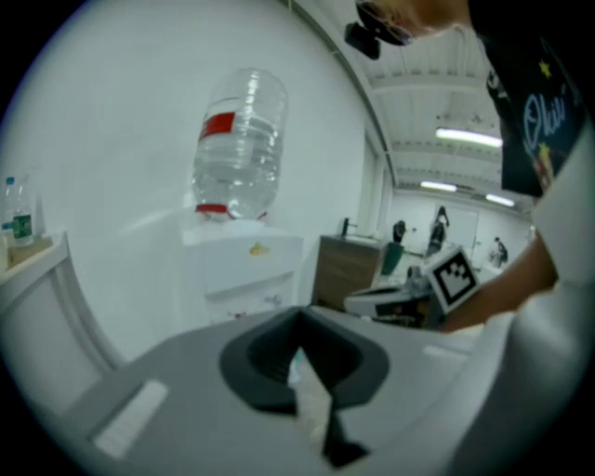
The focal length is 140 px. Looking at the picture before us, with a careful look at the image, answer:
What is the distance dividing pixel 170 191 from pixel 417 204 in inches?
277.02

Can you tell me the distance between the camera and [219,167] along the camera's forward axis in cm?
26.5

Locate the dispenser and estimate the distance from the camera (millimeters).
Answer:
(246, 271), 273 millimeters

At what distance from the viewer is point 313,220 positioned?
3.434 feet

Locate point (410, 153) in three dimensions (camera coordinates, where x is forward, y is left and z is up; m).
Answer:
(2.716, -2.854, 2.131)

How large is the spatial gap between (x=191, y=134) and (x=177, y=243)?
0.384 m

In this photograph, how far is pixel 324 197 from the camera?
109.8cm

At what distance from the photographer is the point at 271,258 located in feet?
1.034

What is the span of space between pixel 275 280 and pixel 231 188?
254 mm

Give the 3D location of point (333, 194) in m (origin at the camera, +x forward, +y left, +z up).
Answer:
(1.198, -0.305, 0.375)

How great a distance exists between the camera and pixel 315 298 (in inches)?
51.32

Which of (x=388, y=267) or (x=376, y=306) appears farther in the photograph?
(x=388, y=267)

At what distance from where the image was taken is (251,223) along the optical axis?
0.349 metres

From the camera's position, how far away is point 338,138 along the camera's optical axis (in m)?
1.091

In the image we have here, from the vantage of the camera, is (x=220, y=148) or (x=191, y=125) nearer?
(x=220, y=148)

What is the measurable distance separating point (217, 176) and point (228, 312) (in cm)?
30.2

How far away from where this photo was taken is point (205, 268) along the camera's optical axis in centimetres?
21.2
